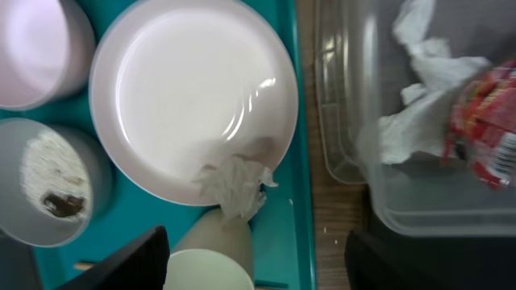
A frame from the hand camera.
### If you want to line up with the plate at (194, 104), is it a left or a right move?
left

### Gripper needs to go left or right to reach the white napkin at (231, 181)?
left

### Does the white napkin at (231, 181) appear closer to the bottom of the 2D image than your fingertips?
no

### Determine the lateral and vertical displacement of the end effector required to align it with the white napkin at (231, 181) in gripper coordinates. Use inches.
0.9 in left; 2.4 in down

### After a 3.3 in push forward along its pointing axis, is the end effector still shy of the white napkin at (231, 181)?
yes

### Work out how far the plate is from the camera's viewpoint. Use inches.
9.7 in

